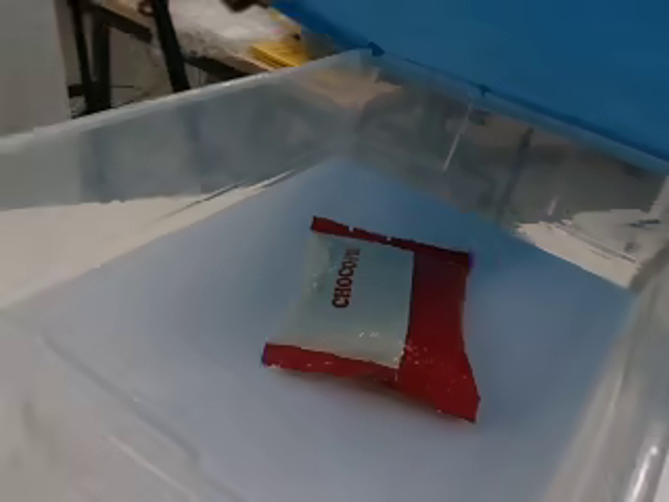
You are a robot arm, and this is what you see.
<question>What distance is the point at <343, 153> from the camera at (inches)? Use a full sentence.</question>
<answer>The point at <343, 153> has a depth from the camera of 19 inches.</answer>
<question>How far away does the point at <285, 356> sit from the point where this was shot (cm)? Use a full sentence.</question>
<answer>The point at <285, 356> has a depth from the camera of 28 centimeters.</answer>
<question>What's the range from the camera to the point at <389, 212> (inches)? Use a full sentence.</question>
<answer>The point at <389, 212> is at a depth of 17 inches.</answer>
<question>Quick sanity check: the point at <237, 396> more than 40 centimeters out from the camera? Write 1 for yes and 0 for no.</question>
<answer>0</answer>
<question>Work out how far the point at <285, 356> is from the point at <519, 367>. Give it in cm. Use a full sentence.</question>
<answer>A straight line from the point at <285, 356> to the point at <519, 367> would be 12 centimeters long.</answer>
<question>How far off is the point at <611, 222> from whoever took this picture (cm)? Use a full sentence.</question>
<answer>Measured from the camera, the point at <611, 222> is 43 centimeters away.</answer>
